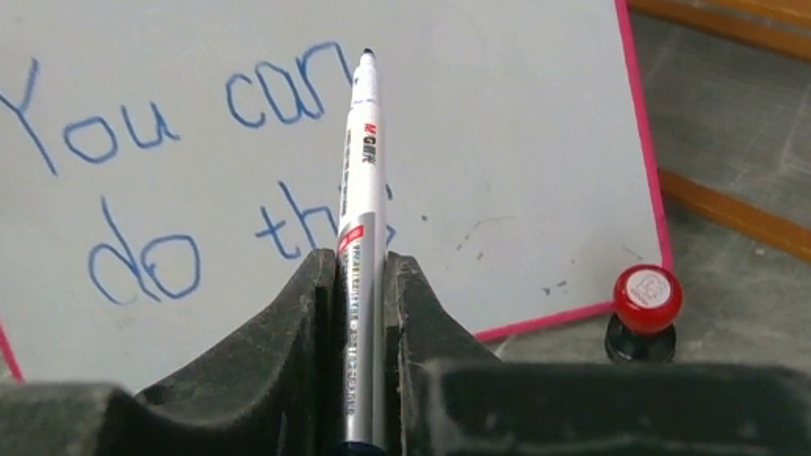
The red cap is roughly 3.4 cm across.
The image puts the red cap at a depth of 36.3 cm.
